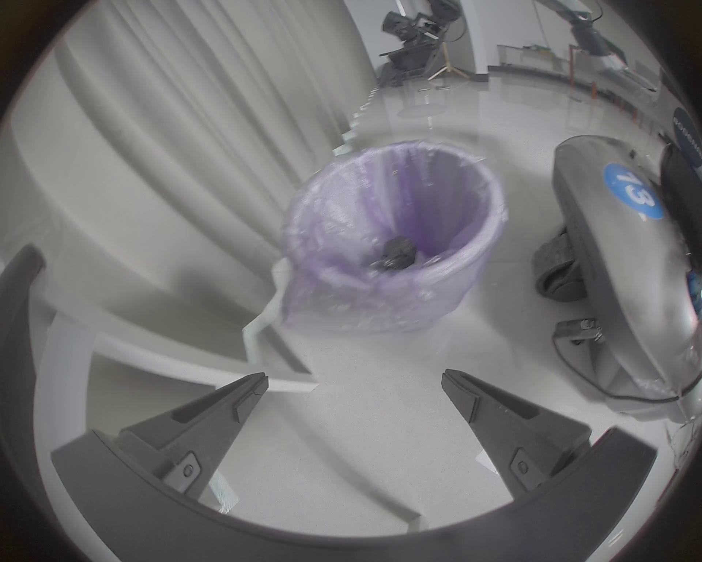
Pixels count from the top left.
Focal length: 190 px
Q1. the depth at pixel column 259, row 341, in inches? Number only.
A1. 18.6

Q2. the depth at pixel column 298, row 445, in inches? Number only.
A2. 11.5

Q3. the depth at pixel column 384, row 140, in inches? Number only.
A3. 31.3

